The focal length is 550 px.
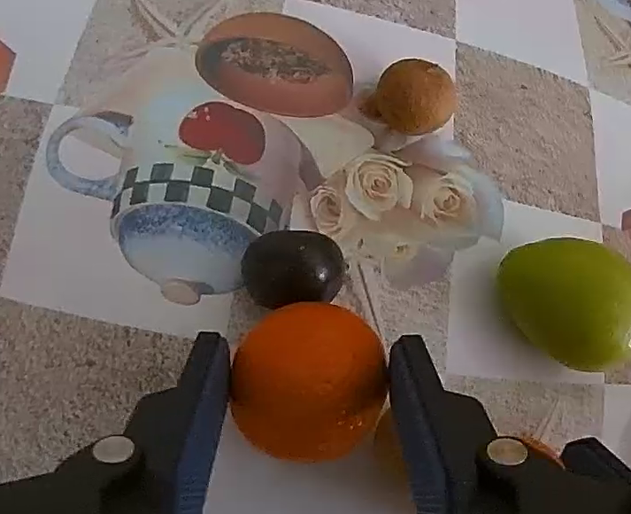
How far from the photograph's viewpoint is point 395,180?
0.173 meters

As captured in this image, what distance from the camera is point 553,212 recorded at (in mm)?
186

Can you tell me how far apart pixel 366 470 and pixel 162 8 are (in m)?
0.162

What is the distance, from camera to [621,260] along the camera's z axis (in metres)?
0.149

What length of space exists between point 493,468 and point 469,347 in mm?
90

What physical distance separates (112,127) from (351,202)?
7.7cm

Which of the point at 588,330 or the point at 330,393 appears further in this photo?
the point at 588,330

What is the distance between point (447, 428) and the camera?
0.091 meters

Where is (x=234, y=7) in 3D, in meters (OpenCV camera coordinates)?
(-0.028, -0.087, 0.174)

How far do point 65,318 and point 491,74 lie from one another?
0.171m

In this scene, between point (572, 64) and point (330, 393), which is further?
point (572, 64)

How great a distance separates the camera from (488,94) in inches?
7.52

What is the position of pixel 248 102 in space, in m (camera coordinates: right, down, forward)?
(-0.021, -0.049, 0.168)

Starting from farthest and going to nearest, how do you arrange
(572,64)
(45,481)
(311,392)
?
1. (572,64)
2. (311,392)
3. (45,481)

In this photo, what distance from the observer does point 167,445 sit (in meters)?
0.084

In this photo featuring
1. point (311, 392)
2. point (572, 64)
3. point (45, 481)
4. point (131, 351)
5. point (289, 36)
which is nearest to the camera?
point (45, 481)

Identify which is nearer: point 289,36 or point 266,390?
point 266,390

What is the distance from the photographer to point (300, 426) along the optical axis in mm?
118

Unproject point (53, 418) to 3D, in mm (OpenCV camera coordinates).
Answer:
(-70, 45, 130)

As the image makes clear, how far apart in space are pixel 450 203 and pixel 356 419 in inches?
3.36

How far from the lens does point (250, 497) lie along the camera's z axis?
138mm

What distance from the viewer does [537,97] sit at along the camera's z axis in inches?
7.75
